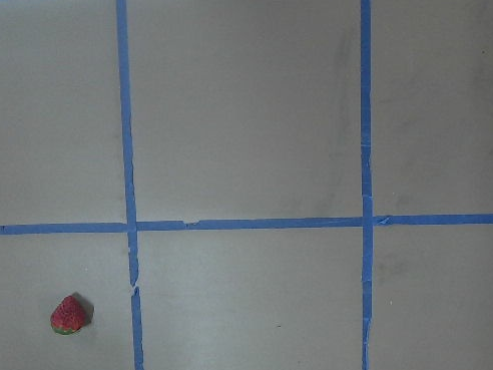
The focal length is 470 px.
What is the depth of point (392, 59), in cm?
45.8
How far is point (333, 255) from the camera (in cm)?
47.9
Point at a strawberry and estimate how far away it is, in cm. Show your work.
Location: (68, 318)
Edge pixels: (57, 307), (78, 329)
Apparent span = √((78 − 57)² + (329 − 307)²) = 30 px
Actual span ≈ 3.0 cm
Distance = focal length × actual span ÷ apparent span = 470 × 3.0 ÷ 30 = 47.0 cm
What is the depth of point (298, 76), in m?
0.463
